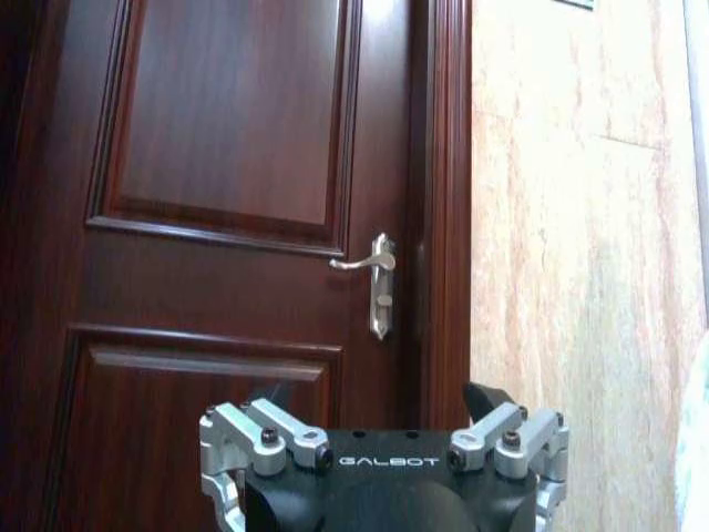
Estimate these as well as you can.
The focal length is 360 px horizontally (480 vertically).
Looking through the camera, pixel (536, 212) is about 64.5 centimeters away.
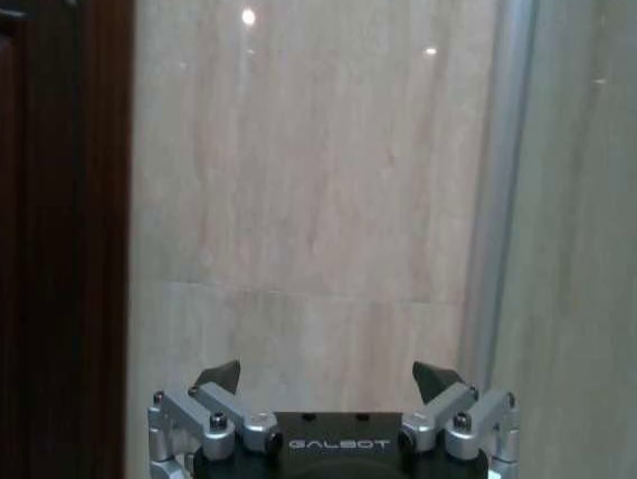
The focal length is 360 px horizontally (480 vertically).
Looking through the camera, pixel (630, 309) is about 61.6 centimeters away.
